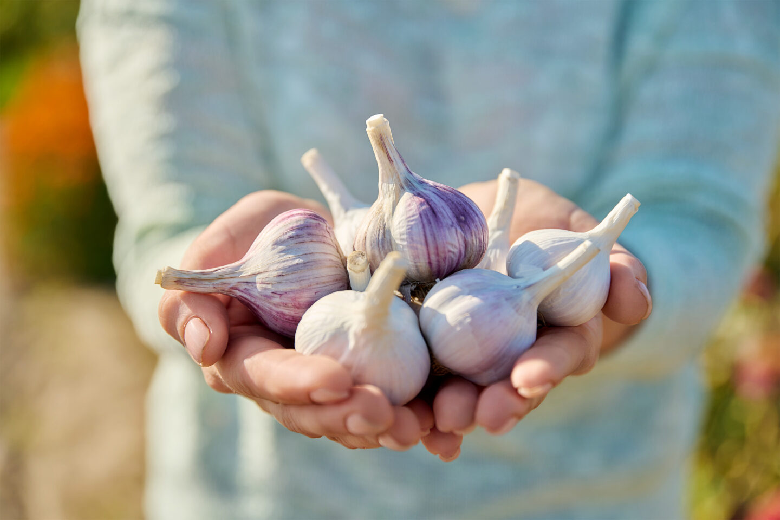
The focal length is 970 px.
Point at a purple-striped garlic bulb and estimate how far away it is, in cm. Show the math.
Location: (275, 271)
Edges: (155, 282), (342, 255)
Size in pixels = sqrt((342 - 155)^2 + (282 - 255)^2) = 189 px
Actual size: about 7.4 cm
Distance = focal length * actual size / size in pixels = 970 * 7.4 / 189 = 38.0 cm
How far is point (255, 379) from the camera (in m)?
0.345
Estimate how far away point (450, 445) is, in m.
0.337
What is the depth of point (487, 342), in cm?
34.7
